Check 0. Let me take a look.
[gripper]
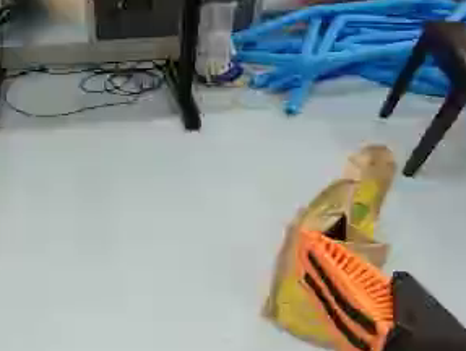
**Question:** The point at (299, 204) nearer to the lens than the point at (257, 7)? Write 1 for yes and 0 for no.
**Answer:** 1

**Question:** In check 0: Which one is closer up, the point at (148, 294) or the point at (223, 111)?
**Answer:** the point at (148, 294)

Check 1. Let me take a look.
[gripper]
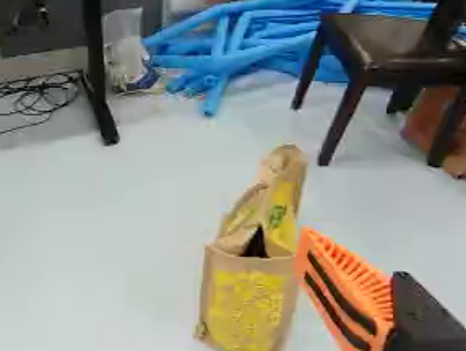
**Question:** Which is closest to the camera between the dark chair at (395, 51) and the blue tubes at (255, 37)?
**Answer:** the dark chair

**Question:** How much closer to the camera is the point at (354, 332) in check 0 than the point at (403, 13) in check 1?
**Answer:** 2.04 m

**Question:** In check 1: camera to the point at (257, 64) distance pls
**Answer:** 2.09 m

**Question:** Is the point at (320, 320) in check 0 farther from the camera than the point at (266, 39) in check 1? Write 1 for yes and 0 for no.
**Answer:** 0

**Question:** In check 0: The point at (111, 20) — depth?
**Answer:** 1.80 m

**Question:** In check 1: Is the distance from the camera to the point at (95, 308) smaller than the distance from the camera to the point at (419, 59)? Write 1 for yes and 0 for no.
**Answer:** 1

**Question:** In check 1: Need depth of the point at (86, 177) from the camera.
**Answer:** 1.34 m

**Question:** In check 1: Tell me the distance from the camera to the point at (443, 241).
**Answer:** 1.44 m

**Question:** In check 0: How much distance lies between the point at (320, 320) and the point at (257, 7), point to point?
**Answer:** 1.60 m

